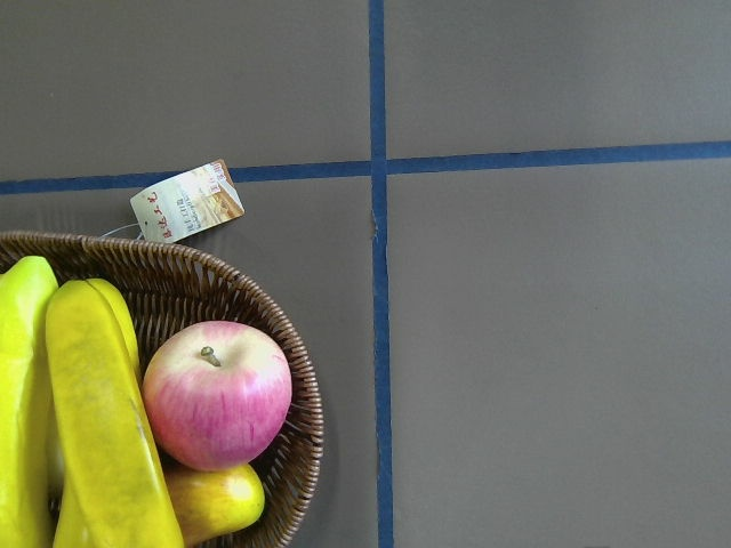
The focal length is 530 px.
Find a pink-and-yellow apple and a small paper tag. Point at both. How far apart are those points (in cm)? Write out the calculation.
Pink-and-yellow apple: at (217, 394), depth ~ 27.6 cm
Small paper tag: at (185, 203), depth ~ 36.2 cm
Gap across the image ~ 12.0 cm
Depth gap = 36.2 - 27.6 = 8.6 cm
Total distance = sqrt(gap across the image**2 + depth gap**2) = sqrt(12.0**2 + 8.6**2) = 14.8 cm
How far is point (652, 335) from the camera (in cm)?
32.9
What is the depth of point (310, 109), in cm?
36.0
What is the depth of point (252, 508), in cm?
31.7
